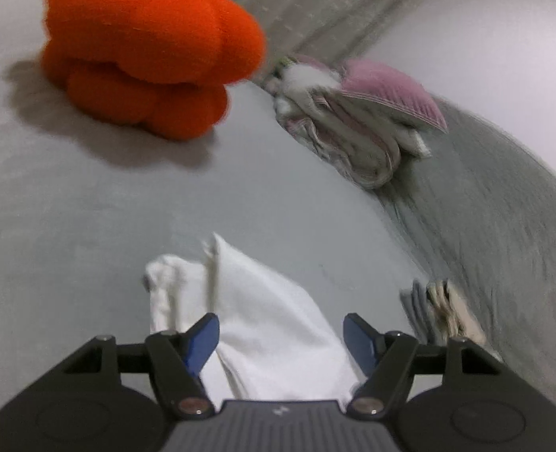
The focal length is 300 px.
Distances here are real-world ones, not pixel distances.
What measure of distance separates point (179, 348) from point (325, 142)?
42.33 inches

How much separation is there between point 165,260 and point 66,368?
19.9 cm

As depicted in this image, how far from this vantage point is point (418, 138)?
46.29 inches

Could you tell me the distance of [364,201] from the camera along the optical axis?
1.014 meters

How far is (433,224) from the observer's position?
101.9 centimetres

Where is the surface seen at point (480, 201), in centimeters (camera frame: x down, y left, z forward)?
(-10.7, -76.3, 92.4)

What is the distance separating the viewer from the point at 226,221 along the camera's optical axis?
38.8cm

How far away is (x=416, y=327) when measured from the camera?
21.87 inches

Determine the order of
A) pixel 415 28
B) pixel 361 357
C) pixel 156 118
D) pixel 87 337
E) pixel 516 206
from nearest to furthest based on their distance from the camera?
pixel 361 357 → pixel 87 337 → pixel 156 118 → pixel 516 206 → pixel 415 28

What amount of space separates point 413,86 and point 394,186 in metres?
0.458

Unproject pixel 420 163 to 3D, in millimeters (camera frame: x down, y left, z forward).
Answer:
(-293, -643, 1207)

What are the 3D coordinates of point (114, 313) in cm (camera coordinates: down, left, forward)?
(6.5, 12.6, 19.6)

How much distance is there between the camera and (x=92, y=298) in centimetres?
18.9

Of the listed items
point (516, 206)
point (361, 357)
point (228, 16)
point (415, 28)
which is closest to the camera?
point (361, 357)

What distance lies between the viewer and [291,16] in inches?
79.70

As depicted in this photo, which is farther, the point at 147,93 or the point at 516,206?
the point at 516,206

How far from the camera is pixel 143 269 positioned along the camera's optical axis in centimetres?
24.6

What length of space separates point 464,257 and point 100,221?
1.027 meters

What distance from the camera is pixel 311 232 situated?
21.09 inches

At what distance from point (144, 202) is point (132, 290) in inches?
4.67

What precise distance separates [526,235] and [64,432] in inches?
44.21

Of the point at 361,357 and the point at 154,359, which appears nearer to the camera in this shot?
the point at 154,359

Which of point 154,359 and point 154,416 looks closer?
point 154,416
